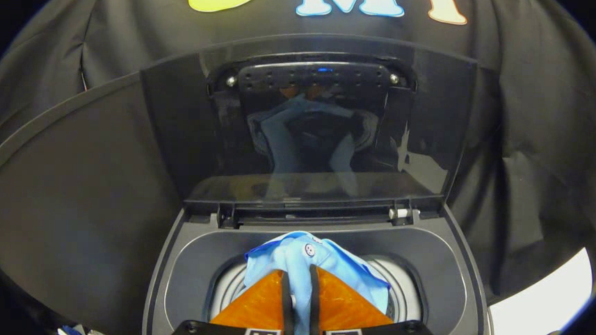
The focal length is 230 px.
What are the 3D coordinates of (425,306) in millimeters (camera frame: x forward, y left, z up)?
(186, -149, -184)

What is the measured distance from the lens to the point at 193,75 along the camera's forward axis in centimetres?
18.5

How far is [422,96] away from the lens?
189mm

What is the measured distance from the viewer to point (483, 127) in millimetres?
695

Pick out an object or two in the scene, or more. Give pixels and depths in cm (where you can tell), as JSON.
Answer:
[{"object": "light blue garment", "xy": [307, 256]}, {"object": "washing machine", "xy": [188, 267], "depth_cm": 22.8}]

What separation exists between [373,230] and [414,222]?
0.199 feet

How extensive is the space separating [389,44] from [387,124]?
0.090 metres

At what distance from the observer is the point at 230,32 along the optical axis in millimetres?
604

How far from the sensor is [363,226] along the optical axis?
25.0 centimetres

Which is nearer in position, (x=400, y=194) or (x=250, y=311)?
(x=250, y=311)

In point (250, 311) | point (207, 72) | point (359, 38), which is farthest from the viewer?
point (207, 72)

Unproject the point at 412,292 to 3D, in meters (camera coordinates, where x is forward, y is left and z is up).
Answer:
(0.213, -0.140, -0.175)

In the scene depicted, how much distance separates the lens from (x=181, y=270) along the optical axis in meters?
0.217

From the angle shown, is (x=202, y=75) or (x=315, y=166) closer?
(x=202, y=75)

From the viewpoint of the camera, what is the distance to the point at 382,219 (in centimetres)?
26.5

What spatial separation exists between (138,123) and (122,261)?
200 mm

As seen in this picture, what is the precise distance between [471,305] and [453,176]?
18.4 cm

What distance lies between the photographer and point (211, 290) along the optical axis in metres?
0.236
